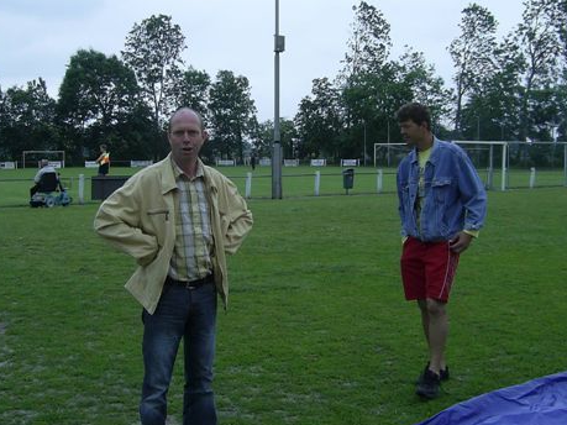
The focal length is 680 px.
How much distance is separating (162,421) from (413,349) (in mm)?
2888

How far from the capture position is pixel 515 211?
18355 millimetres

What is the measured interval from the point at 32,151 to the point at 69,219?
61.8m

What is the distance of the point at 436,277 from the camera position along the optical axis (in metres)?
4.76

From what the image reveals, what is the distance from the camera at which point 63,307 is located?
725 cm

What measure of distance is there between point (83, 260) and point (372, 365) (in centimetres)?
617

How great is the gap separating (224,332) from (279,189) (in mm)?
17046

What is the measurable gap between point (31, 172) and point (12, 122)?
82.0 ft

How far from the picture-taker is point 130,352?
18.5 ft

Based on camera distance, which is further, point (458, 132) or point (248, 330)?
point (458, 132)

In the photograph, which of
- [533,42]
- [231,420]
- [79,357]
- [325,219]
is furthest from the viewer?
[533,42]

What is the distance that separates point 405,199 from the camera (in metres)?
5.04

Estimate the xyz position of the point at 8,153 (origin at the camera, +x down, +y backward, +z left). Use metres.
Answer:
(-6.85, -77.86, 32.20)

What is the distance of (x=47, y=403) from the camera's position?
453cm

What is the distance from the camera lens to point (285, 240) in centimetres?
1250

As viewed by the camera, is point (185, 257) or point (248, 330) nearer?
point (185, 257)

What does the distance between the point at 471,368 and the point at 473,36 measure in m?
75.9

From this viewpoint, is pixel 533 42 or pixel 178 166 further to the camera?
pixel 533 42

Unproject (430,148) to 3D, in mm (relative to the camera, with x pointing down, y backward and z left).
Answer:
(-466, -4973, -1074)

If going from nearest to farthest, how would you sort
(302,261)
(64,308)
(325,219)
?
(64,308), (302,261), (325,219)

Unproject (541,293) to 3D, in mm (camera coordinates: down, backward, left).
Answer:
(934, -7941, -2983)

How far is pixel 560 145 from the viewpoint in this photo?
35.2 meters

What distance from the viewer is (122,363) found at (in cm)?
537
